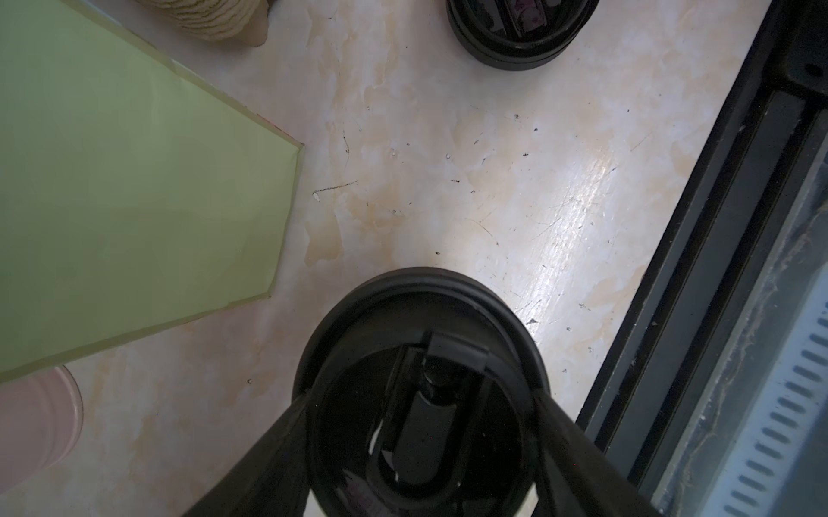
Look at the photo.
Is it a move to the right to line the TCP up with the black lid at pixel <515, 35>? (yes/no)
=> yes
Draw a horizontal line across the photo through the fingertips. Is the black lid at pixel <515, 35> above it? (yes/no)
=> yes
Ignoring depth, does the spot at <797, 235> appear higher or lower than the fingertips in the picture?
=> higher
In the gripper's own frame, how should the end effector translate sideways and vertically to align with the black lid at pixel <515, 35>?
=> right by 2.5 inches and up by 4.6 inches
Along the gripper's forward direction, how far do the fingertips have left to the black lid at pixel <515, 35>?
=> 6.1 inches
